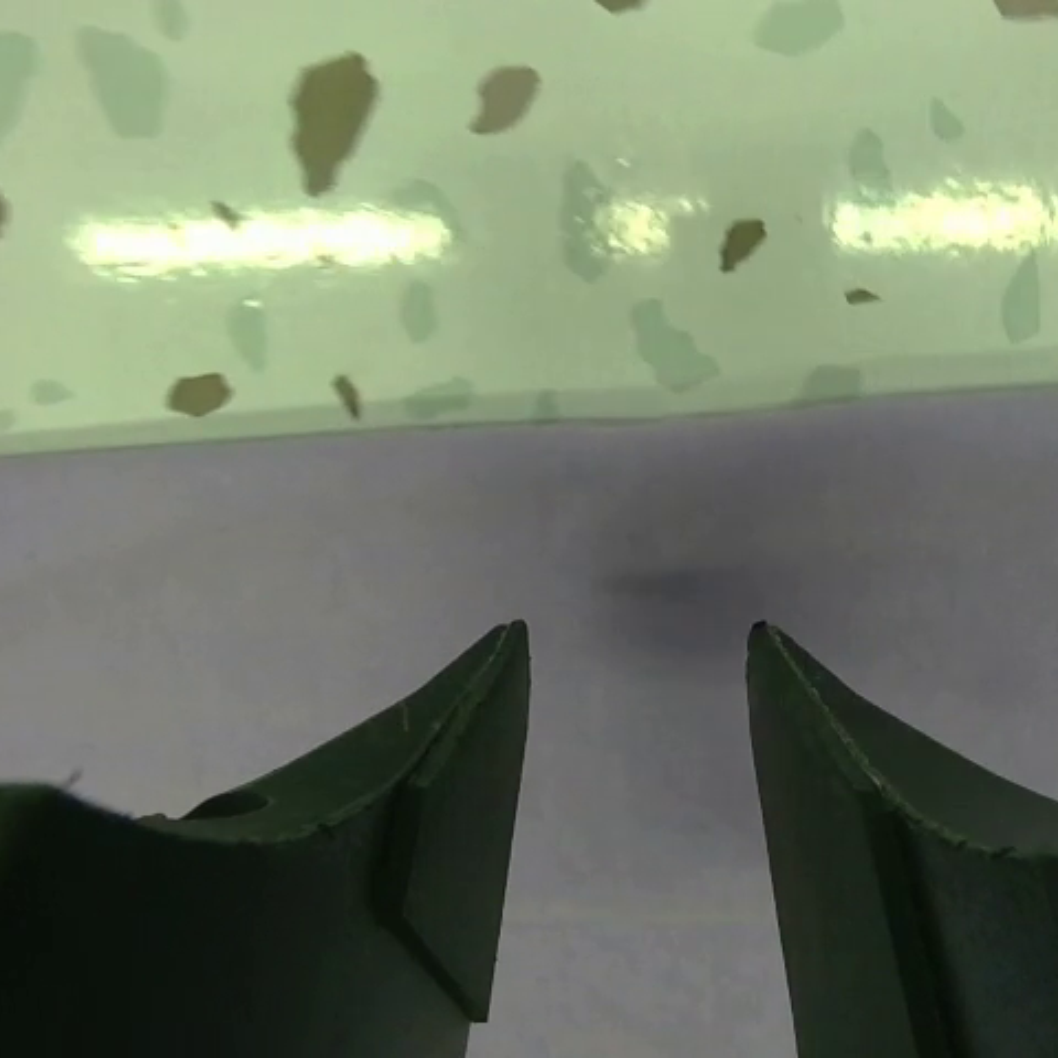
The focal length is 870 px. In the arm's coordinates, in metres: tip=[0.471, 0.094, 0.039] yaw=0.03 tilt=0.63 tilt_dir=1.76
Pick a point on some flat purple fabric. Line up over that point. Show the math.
Flat purple fabric: at (913, 530)
Spot straight below the gripper: (652, 597)
Offset right in the picture ~ 0.050 m
Offset up in the picture ~ 0.015 m
Picture right, in the arm's axes = (cos(yaw), sin(yaw)) = (cos(0.03), sin(0.03)) = (1.000, 0.030)
Picture up, in the arm's axes = (-sin(yaw), cos(yaw)) = (-0.030, 1.000)
Move = offset right * picture right + offset up * picture up = 0.050 * (1.000, 0.030) + 0.015 * (-0.030, 1.000) = (0.050, 0.017) m
Target = tip + move = (0.471, 0.094) + (0.050, 0.017) = (0.521, 0.111) m
Distance to move = sqrt(0.050**2 + 0.017**2) = 0.053 m
Lined up before the move (within 0.02 m)? 0.053 >= 0.02, so no
